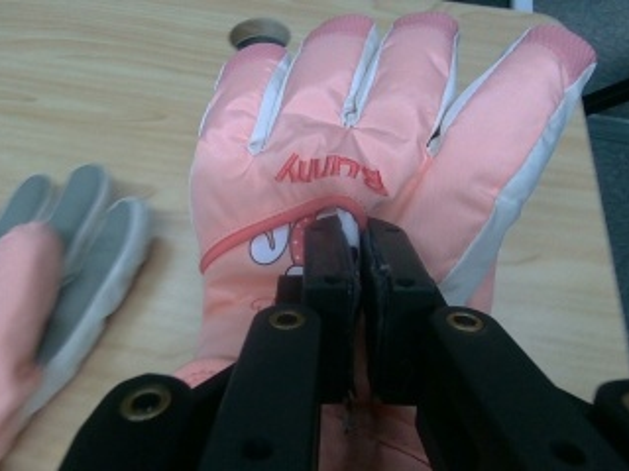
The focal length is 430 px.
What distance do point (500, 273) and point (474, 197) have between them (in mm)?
146

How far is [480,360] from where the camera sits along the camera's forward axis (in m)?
0.063

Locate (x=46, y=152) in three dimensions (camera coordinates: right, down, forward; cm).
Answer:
(-17.7, -5.5, 27.7)

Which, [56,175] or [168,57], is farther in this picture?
[168,57]

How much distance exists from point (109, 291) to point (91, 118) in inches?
5.92

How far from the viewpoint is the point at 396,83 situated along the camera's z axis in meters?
0.144

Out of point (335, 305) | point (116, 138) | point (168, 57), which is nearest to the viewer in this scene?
point (335, 305)

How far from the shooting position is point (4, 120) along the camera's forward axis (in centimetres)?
29.1

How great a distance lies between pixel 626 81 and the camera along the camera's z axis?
1.049 m

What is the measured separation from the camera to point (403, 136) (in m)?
0.128

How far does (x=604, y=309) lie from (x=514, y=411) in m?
0.225

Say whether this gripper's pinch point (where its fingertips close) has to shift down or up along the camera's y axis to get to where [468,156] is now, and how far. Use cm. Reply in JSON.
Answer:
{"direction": "up", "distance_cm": 2.8}

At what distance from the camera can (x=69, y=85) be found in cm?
31.1

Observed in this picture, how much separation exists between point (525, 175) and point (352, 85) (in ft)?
0.220

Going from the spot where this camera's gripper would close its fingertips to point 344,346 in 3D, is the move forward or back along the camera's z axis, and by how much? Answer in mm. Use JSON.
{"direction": "back", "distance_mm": 31}

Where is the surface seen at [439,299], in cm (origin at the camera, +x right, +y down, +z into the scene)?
(2.3, 1.2, 7.8)

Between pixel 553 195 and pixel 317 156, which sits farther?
pixel 553 195

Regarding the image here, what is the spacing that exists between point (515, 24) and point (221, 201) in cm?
35.3

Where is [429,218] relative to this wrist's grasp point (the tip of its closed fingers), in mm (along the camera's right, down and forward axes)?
(25, -11, 7)

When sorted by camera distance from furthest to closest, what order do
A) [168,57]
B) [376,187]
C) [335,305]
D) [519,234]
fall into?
[168,57], [519,234], [376,187], [335,305]

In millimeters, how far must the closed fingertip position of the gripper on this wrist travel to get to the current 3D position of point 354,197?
19

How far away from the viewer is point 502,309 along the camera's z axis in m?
0.232

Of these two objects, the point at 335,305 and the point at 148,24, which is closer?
the point at 335,305

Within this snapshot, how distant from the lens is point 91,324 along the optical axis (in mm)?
201

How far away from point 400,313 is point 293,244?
0.154ft

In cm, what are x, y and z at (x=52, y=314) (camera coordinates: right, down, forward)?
(-12.3, 3.7, 19.7)

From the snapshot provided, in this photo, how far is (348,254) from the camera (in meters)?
0.090
